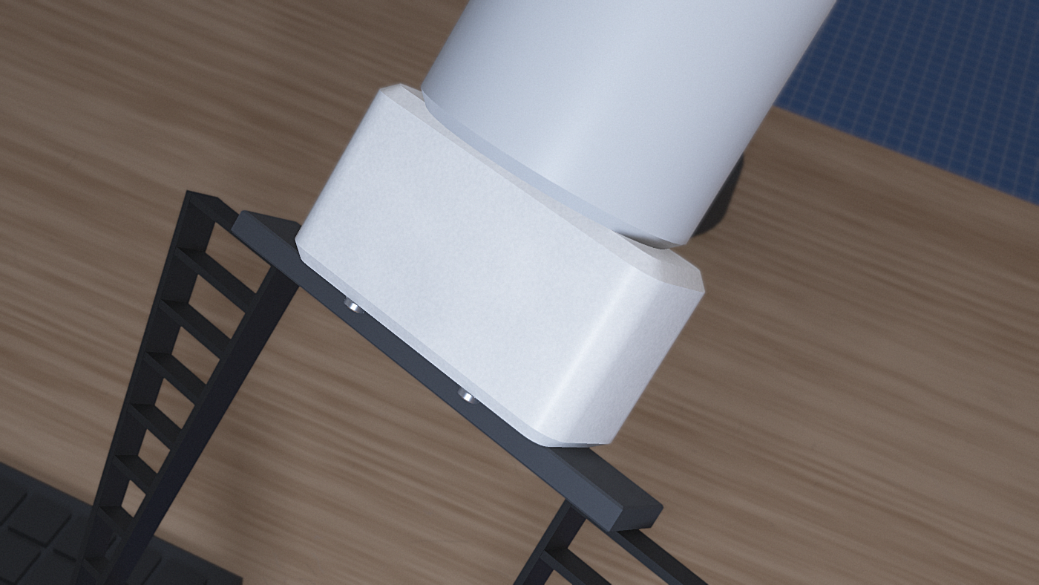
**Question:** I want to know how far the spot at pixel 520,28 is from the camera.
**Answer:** 302 mm

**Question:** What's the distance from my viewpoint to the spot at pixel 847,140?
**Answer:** 854 mm

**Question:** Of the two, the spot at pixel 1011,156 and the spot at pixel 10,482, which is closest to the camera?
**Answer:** the spot at pixel 10,482

